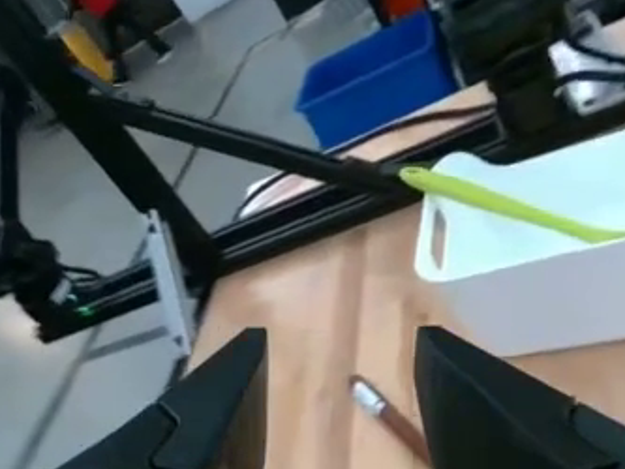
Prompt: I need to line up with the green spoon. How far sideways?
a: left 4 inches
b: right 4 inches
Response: b

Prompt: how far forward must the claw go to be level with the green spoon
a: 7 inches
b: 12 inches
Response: b

